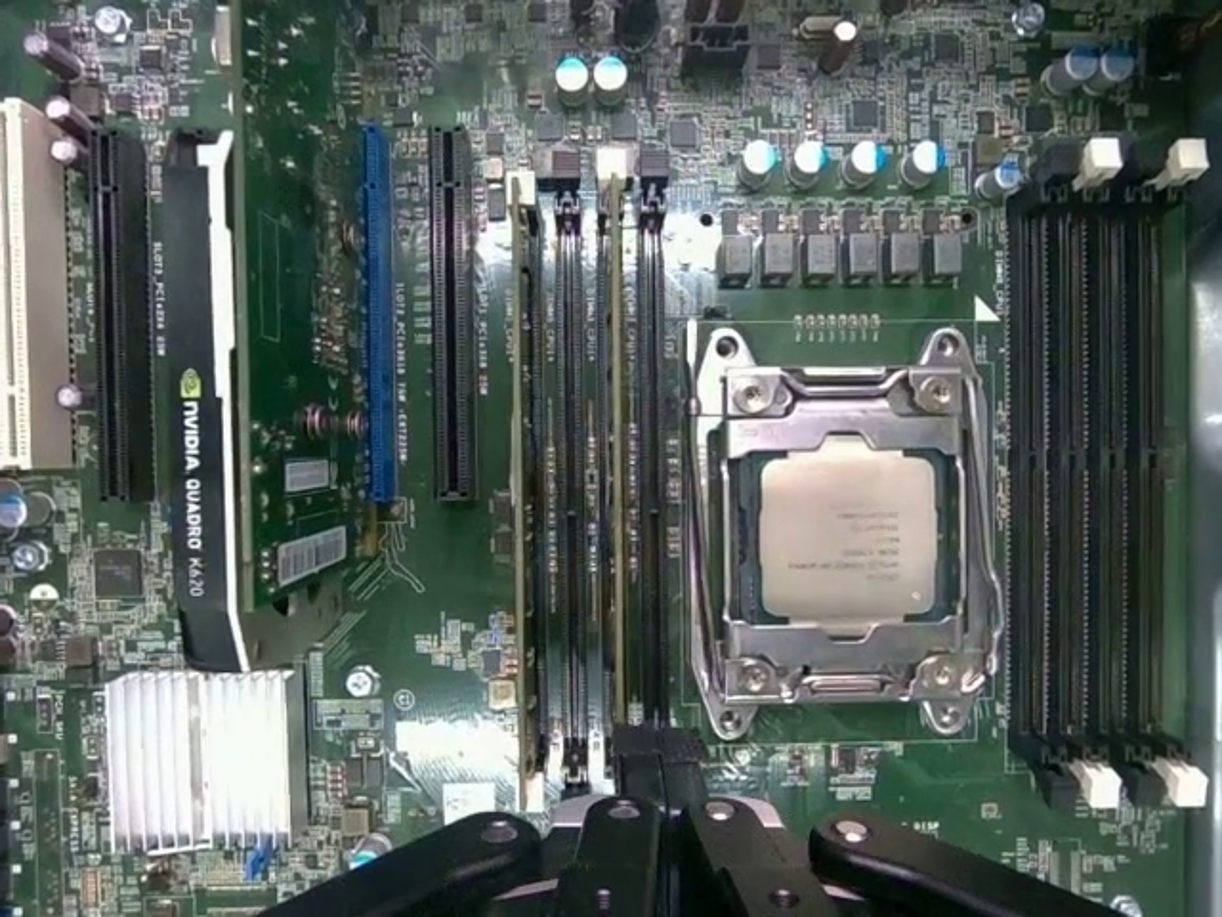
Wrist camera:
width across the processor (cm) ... 4
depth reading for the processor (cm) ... 18
